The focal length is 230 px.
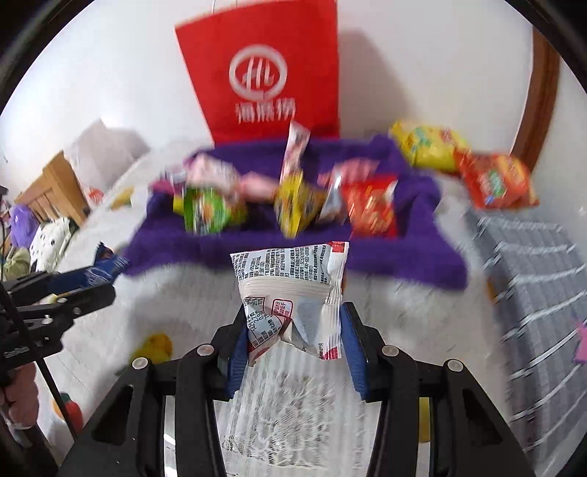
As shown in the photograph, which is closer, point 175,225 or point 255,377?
point 255,377

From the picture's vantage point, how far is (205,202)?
21.5 cm

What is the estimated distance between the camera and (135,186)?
0.360m

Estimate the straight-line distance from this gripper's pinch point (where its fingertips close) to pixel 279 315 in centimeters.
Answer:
2.1

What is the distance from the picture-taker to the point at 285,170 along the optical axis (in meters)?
0.279

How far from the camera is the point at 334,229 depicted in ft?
0.769

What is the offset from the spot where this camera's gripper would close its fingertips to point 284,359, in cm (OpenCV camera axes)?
(-1.2, 4.8, 3.1)

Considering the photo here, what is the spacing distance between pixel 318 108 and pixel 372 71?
167 millimetres

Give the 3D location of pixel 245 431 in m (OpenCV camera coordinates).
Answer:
(-0.039, 0.133, 0.123)

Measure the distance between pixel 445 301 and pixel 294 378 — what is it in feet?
0.501

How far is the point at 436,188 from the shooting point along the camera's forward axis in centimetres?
21.6

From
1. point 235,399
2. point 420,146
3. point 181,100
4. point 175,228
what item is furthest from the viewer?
point 181,100

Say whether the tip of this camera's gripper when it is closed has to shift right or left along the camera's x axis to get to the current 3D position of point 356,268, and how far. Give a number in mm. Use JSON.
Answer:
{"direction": "right", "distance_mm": 52}

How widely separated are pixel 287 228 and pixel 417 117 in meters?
0.386

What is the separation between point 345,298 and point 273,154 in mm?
249

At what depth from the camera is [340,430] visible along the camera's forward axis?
12.1cm

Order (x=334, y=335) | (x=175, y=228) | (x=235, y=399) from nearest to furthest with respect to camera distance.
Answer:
(x=334, y=335)
(x=235, y=399)
(x=175, y=228)

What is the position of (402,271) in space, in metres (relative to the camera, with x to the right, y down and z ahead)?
(0.095, 0.020, 0.189)

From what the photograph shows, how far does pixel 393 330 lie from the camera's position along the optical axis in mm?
167

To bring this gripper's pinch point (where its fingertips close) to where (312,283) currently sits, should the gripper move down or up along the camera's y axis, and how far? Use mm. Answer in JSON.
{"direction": "up", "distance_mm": 19}

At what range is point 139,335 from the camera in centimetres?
17.5

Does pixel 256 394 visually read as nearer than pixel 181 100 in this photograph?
Yes

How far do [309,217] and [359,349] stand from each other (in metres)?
0.165

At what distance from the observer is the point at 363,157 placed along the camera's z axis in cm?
30.9

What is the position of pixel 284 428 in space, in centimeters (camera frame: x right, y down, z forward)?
(-1.0, 12.7, 12.5)

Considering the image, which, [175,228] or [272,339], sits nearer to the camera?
[272,339]

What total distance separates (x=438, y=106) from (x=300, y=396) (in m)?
0.528
